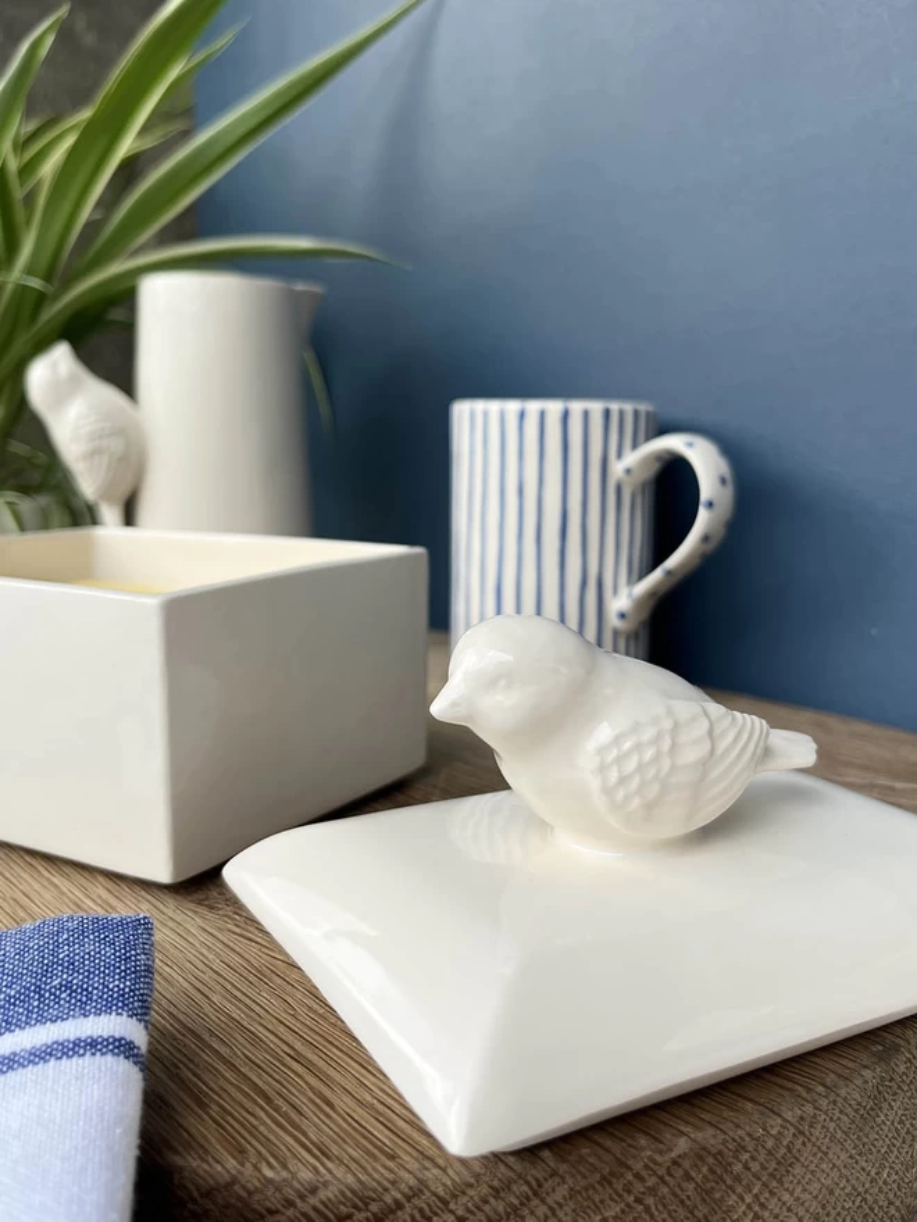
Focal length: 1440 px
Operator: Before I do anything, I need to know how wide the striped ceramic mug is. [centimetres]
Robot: approximately 11.3 cm
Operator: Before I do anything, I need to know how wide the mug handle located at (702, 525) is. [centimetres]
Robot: approximately 4.6 cm
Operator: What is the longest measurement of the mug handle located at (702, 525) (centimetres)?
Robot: approximately 8.1 cm
